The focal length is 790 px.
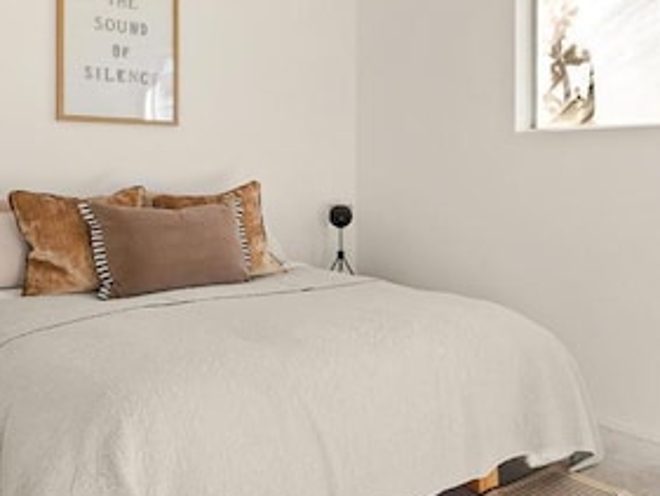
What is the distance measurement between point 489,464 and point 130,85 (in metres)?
2.40

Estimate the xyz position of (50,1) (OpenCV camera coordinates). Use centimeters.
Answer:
(-117, -106, 353)

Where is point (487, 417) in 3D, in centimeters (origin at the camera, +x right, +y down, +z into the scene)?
(47, 50, 233)

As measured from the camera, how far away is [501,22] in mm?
3457

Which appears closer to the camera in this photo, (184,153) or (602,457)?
(602,457)

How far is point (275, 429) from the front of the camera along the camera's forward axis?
6.29 ft

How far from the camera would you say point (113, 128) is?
3731mm

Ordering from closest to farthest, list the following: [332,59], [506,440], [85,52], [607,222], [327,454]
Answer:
[327,454] < [506,440] < [607,222] < [85,52] < [332,59]

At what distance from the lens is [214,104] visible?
3.99m

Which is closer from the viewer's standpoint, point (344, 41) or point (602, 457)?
point (602, 457)

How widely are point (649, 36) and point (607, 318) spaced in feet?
3.79

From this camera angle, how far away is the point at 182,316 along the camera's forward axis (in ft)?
8.03

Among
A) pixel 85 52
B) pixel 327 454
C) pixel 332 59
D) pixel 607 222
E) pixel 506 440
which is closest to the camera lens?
pixel 327 454

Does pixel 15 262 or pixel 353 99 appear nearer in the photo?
pixel 15 262

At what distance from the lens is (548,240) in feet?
10.8

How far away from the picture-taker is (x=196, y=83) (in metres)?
3.92

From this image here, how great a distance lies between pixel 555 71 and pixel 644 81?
47 cm

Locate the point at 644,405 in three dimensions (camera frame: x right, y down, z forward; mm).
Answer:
(1221, 614, 2948)

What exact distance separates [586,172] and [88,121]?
7.14 ft

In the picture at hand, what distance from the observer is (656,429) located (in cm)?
291

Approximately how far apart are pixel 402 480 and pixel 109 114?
230cm

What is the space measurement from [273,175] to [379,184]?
565 millimetres

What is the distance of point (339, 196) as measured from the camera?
4427 mm
